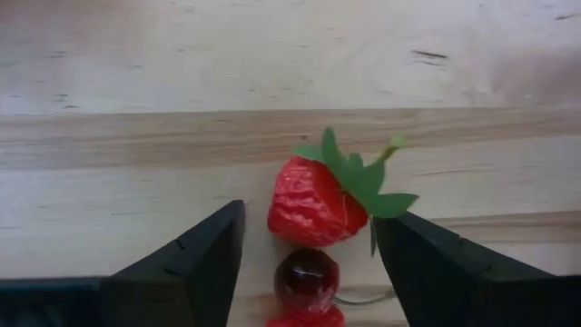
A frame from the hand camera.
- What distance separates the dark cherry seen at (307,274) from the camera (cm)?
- 10 centimeters
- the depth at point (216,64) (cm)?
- 10 centimeters
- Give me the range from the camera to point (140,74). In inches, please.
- 4 inches
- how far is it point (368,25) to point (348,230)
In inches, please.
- 3 inches
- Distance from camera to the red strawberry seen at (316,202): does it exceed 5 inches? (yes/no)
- No
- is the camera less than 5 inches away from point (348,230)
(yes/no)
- Yes
